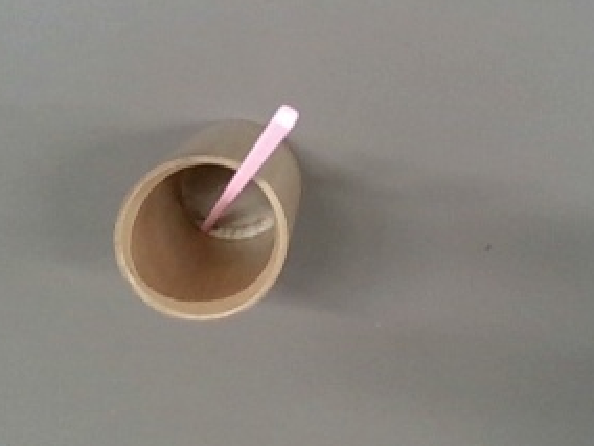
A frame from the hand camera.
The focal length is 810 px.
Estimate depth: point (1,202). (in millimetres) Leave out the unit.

512

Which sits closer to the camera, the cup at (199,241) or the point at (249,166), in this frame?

point at (249,166)

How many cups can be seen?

There is one cup.

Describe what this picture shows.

A brown cup-like container with a thin pink stick-like object standing in it sits on a plain grey surface.

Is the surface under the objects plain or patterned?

The surface is plain.

